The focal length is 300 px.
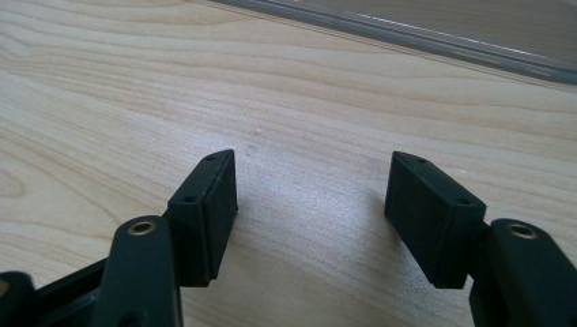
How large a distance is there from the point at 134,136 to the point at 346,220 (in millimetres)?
95

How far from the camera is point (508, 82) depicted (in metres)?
0.145

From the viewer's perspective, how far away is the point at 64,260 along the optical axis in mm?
103

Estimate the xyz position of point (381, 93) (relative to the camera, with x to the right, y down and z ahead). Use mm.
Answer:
(44, -33, 140)

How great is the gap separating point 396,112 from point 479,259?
83 millimetres

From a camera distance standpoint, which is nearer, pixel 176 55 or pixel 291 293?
pixel 291 293

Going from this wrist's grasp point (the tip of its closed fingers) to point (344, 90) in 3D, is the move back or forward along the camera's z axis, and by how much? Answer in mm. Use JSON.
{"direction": "forward", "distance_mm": 28}

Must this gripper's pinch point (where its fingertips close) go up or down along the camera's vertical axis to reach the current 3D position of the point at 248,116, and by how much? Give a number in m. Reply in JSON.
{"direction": "up", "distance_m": 0.027}

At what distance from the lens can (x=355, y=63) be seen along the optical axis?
14.9cm

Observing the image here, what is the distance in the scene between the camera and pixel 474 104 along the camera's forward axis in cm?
13.8

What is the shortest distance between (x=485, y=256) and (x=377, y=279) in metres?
0.043

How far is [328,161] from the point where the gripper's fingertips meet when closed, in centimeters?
1.5

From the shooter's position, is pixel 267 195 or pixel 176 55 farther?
pixel 176 55

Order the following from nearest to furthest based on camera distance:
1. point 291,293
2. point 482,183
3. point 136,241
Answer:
point 136,241, point 291,293, point 482,183

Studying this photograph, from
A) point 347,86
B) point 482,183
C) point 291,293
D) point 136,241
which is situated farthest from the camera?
point 347,86

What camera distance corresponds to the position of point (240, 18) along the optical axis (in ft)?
0.536

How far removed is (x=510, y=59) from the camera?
15.3 centimetres

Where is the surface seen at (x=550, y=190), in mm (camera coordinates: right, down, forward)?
(106, 11, 118)

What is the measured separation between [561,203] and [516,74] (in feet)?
0.227

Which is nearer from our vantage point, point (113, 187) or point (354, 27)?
point (113, 187)

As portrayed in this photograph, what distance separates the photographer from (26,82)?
140 millimetres

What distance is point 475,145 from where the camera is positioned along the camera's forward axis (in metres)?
0.128

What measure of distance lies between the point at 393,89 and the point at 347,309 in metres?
0.100

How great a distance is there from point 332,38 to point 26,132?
15.0 cm

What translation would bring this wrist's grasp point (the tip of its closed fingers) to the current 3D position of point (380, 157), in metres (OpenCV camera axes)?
(0.030, -0.009, 0.012)

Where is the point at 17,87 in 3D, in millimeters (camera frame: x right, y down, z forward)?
(-128, -35, 138)

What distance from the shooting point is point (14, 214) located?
11.0 cm
